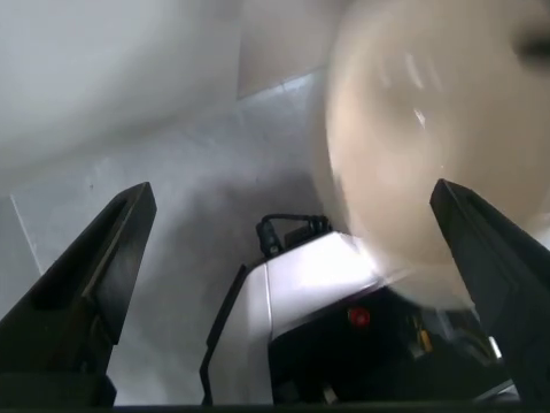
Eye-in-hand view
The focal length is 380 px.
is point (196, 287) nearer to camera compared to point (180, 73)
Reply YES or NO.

NO

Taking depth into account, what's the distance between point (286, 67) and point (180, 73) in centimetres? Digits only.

25.8

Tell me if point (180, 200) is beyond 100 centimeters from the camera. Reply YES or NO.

NO

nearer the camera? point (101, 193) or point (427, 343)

point (427, 343)

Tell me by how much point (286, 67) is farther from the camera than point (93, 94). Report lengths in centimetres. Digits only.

24.6

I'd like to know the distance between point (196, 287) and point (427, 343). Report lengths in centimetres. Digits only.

40.8

